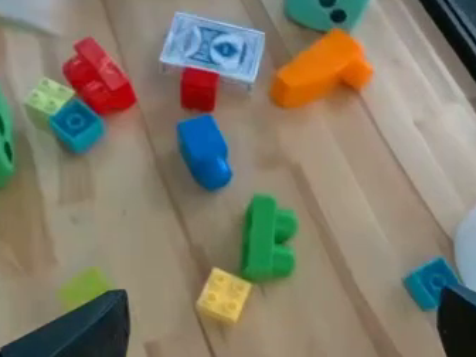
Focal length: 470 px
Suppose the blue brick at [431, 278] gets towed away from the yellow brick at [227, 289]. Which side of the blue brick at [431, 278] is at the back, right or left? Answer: left
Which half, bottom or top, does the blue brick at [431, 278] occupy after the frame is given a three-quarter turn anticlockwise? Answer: bottom
